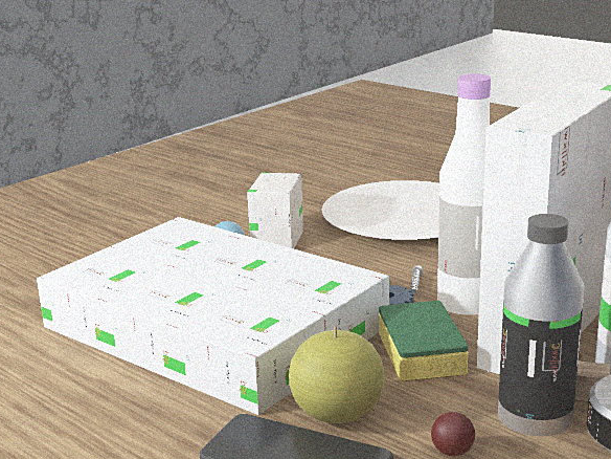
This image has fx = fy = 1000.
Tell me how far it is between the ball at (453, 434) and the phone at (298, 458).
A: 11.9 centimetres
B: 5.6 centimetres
A: 11.9 centimetres
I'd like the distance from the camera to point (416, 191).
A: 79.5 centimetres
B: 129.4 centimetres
B: 129.4 centimetres
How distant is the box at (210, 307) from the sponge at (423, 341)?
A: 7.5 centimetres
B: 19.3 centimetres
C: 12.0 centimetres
B: 19.3 centimetres
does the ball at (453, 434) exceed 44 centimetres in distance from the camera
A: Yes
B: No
A: Yes
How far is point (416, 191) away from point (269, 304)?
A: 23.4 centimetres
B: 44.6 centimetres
B: 44.6 centimetres
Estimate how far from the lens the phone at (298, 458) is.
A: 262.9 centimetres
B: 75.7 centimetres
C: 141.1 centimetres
B: 75.7 centimetres
